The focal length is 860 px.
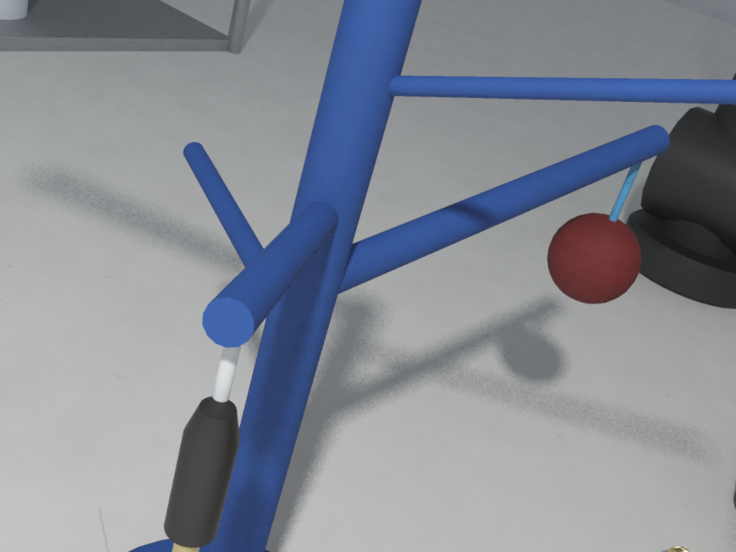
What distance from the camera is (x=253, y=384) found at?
26.1 centimetres

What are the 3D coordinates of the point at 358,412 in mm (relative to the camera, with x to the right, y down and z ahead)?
(-5, 78, 492)

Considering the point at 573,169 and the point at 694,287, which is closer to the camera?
the point at 573,169

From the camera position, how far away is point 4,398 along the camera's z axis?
0.425 meters

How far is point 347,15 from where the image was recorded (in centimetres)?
20.9

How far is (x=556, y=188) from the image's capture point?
0.308 metres

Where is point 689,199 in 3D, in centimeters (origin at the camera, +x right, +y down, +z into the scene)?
(28.4, -6.7, 76.2)

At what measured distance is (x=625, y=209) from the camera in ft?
3.110

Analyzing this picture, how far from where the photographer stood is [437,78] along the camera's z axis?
0.210m

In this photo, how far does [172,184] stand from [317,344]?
47.6 centimetres

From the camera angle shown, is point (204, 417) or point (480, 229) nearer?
point (204, 417)

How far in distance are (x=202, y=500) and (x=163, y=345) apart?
34.0 cm

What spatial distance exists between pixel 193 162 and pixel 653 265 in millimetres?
551

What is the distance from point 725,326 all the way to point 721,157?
14.6 cm

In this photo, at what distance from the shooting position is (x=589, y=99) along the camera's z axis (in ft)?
0.638

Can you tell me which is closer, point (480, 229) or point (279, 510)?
point (480, 229)

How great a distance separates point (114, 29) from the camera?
98.5 cm
